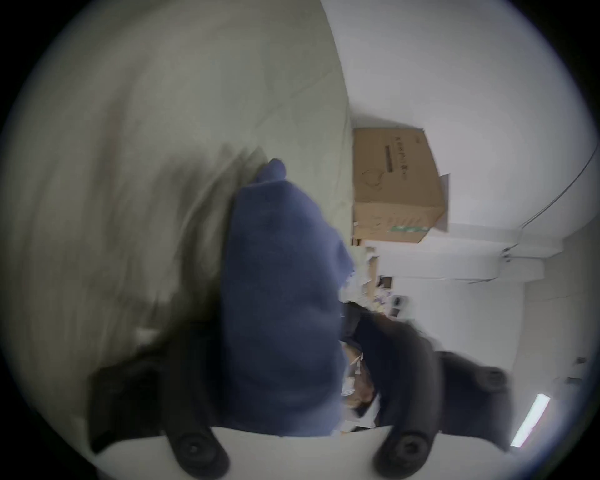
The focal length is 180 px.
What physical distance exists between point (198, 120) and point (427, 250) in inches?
140.15

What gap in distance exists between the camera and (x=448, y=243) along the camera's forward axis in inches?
93.92

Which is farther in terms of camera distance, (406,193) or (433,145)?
(433,145)

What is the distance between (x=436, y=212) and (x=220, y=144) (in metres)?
0.97

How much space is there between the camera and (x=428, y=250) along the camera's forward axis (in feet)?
8.86

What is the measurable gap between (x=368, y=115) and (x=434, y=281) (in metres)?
3.10

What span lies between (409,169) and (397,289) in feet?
8.62

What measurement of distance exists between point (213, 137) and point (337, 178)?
0.33 m

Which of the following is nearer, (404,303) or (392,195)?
(404,303)

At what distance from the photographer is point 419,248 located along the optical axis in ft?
8.90

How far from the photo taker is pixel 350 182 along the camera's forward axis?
2.195 feet

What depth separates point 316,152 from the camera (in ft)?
0.70

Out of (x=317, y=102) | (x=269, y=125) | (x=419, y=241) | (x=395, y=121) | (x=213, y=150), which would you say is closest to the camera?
(x=213, y=150)

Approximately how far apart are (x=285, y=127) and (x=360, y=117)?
3.631 feet

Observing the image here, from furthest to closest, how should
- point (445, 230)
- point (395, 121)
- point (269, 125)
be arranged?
1. point (395, 121)
2. point (445, 230)
3. point (269, 125)

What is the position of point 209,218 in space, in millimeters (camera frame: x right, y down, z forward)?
(-39, -10, 71)

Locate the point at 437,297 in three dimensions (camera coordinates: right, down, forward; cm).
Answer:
(248.9, 104.0, 250.3)

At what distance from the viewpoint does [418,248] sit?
2745mm

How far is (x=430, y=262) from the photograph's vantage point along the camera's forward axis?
2687 mm

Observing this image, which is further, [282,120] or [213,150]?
[282,120]

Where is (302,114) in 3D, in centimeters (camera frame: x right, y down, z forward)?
(0.2, -13.4, 15.8)

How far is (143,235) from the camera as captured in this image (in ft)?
0.14

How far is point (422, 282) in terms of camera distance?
8.835 feet
